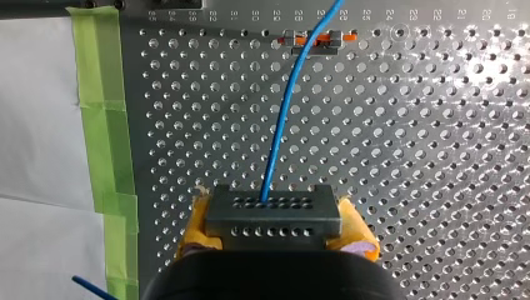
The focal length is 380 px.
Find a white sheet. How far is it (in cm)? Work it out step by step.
Pixel: (45, 178)
Edges: (46, 19), (46, 203)
Apparent size = 203 − 19 = 184 px
Actual size ≈ 20.2 cm
Distance from the camera = focal length × actual size / apparent size = 380 × 20.2 / 184 = 41.7 cm
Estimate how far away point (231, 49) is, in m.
0.359
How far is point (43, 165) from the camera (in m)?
0.422
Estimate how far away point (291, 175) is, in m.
0.385
